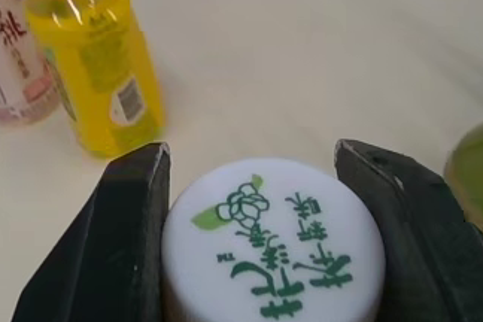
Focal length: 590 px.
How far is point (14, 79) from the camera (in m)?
0.40
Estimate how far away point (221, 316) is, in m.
0.07
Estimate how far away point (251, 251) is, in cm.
7.7
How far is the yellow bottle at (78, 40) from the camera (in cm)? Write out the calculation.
Actual size ~ 5.5 cm
Endpoints: (45, 55), (135, 16)
Size in the image = sqrt((135 - 45)**2 + (55 - 16)**2) = 98 px
Distance from the camera = focal length * actual size / size in the image = 590 * 5.5 / 98 = 33.1 cm
